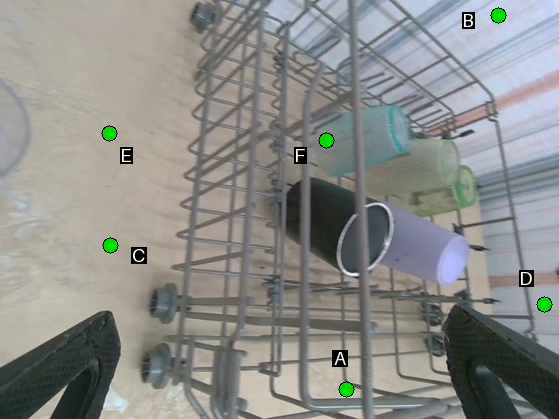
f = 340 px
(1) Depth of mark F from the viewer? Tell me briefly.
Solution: Mark F sits 404 millimeters from the camera.
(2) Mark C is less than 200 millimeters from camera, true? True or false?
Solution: false
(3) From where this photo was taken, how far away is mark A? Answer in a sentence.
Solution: From where the picture was taken, mark A is about 439 millimeters away.
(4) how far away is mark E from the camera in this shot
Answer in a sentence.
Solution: Relative to the camera, mark E sits at a depth of 327 millimeters.
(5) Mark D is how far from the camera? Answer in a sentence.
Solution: As far as I can tell, mark D is 754 millimeters from the camera.
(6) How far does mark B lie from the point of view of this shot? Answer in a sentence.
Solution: Relative to the camera, mark B sits at a depth of 495 millimeters.
